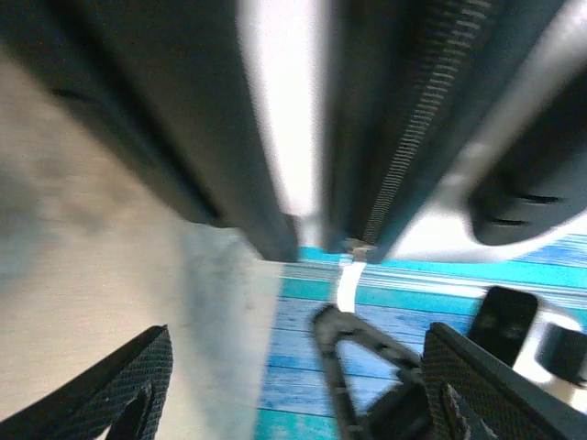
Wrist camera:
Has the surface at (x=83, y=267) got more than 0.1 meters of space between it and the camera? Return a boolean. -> True
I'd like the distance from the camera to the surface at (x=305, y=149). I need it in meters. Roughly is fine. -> It's 0.11 meters away.
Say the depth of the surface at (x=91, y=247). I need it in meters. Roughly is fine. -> It's about 0.14 meters away.
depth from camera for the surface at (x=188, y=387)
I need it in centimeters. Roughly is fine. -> The camera is 27 centimeters from the surface at (x=188, y=387).
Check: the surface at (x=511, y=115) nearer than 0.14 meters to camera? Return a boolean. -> True
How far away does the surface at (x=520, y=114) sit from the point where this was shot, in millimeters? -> Depth: 83 millimeters.
